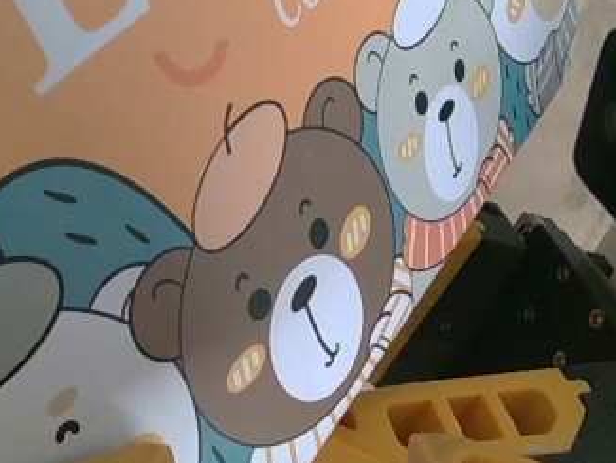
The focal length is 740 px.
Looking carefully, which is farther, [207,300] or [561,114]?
[561,114]

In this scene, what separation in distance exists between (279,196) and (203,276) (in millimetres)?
17

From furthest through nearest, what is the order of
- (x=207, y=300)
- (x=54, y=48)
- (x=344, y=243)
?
(x=344, y=243) > (x=207, y=300) > (x=54, y=48)

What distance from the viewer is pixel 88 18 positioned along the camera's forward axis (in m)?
0.075

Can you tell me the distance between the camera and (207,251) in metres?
0.096

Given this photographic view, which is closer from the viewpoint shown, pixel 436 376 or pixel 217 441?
pixel 217 441

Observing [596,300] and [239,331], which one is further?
[596,300]

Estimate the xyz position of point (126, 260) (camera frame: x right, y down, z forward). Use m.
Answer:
(-0.021, 0.003, 0.086)

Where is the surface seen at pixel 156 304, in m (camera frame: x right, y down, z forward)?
(-0.019, 0.009, 0.091)

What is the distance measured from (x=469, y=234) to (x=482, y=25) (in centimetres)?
6.3

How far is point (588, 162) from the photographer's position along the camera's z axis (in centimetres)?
18.1

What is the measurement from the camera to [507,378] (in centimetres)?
15.3

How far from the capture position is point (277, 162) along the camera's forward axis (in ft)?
0.341

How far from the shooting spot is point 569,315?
0.184 metres

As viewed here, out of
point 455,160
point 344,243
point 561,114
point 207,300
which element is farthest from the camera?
point 561,114

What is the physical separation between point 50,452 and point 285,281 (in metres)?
0.041

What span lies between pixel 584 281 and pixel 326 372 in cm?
8.8

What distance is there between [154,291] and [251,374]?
0.080 ft

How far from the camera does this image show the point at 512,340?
199 millimetres

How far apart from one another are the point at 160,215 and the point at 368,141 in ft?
0.144

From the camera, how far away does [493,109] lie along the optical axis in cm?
15.3

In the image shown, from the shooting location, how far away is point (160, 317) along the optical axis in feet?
0.302

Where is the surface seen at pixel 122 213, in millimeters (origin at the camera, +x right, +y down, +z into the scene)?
(-21, -2, 84)
